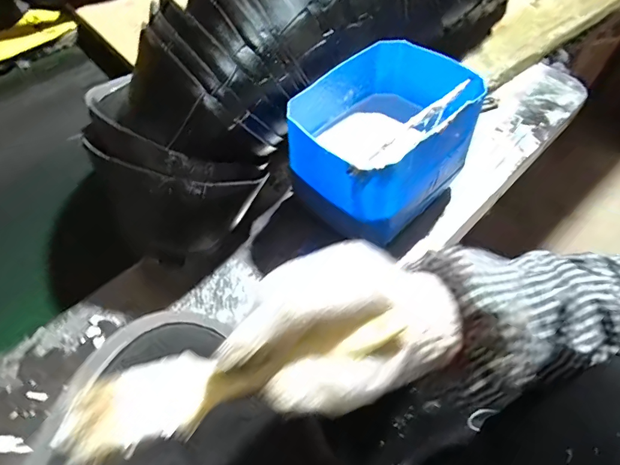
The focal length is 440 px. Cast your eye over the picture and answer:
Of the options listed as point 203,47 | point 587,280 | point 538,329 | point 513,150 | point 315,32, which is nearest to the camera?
point 538,329

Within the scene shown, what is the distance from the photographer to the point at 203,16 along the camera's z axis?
1.311 feet

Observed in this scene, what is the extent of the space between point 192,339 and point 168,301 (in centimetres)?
14.0

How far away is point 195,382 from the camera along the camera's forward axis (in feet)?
0.703

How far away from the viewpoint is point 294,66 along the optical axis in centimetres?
42.9

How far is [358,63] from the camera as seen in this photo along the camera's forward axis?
48.8cm

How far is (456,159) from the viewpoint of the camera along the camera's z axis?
0.457 meters

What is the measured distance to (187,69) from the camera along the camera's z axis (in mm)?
383

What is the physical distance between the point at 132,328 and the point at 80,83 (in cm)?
52.6

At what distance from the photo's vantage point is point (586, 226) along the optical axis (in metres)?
1.411

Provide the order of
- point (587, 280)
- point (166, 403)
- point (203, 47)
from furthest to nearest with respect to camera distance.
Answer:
point (203, 47)
point (587, 280)
point (166, 403)

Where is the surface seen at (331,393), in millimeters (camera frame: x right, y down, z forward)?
(9, 71, 192)

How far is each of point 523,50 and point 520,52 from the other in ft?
0.041

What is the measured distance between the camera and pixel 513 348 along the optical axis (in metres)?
0.237

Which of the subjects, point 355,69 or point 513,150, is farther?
point 513,150

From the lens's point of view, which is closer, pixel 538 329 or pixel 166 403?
pixel 166 403

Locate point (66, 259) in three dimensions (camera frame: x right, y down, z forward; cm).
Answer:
(-28.2, 3.1, 50.4)

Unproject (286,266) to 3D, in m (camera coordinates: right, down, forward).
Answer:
(-0.014, 0.020, 0.252)

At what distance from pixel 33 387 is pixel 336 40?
1.449 ft

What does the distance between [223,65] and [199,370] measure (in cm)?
27.7

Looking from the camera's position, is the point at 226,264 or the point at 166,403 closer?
the point at 166,403

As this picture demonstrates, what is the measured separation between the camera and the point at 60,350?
40.4cm

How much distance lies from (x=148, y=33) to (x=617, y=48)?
1852 mm
